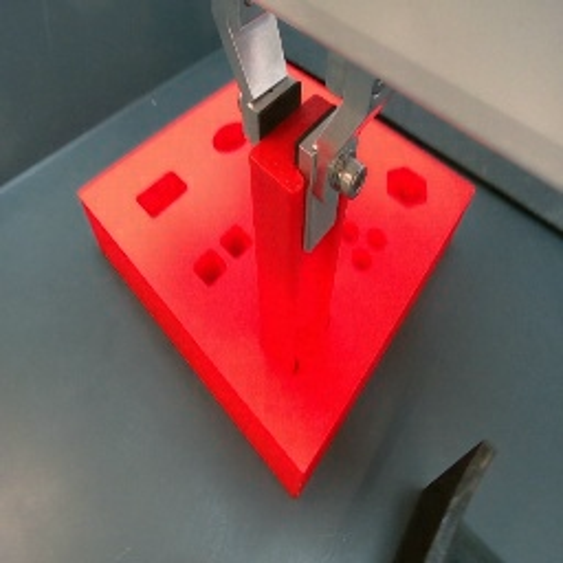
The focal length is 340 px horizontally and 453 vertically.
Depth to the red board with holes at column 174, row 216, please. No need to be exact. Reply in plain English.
Along the camera's viewing axis, the red board with holes at column 174, row 216 is 0.25 m out.
